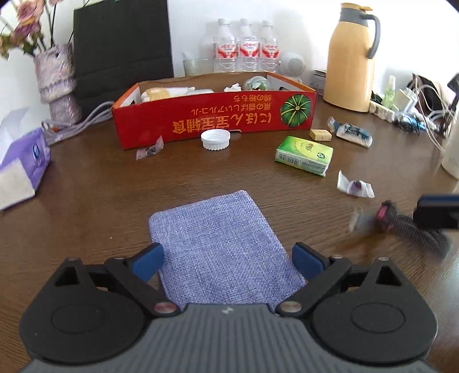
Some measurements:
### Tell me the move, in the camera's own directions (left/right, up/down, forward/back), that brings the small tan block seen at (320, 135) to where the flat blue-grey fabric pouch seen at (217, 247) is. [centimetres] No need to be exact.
15 left, 13 down, 15 back

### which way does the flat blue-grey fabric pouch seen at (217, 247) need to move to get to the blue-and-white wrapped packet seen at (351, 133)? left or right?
right

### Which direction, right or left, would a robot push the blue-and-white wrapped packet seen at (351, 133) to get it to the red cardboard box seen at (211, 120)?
left

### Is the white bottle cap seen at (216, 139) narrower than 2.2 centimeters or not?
no

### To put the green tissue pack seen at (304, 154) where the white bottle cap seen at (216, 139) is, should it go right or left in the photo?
left

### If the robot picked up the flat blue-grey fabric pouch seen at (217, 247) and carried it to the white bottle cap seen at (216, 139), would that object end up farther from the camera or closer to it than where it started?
farther

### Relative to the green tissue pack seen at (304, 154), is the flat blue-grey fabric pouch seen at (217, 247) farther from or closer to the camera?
closer

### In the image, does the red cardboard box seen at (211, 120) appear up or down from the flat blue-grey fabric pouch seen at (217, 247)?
up

